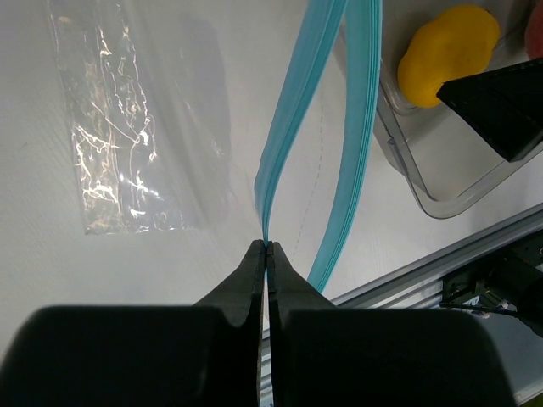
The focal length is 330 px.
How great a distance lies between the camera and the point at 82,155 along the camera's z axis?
0.882ft

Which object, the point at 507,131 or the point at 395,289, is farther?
the point at 395,289

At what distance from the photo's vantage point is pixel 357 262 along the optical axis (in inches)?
16.68

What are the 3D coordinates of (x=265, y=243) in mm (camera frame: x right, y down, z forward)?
(-3, 15, 138)

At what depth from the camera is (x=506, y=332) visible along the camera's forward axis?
2.033ft

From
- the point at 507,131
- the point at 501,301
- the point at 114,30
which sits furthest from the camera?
the point at 501,301

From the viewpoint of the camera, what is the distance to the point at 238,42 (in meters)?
0.27

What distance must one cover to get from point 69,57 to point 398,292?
465 millimetres

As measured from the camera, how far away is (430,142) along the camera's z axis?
37.7 centimetres

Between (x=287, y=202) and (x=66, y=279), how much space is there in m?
0.23

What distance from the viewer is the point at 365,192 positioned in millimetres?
380

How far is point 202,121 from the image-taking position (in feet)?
0.94

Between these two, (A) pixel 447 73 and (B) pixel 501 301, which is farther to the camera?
(B) pixel 501 301

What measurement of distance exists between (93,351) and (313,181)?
0.33 meters

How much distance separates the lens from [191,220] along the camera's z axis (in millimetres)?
324

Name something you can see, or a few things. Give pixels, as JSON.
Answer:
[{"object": "light blue zipper", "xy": [284, 127]}, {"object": "clear bag", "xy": [114, 144]}]

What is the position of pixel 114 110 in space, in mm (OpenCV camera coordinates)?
(-127, -77, 262)

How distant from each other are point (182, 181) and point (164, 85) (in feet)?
0.28
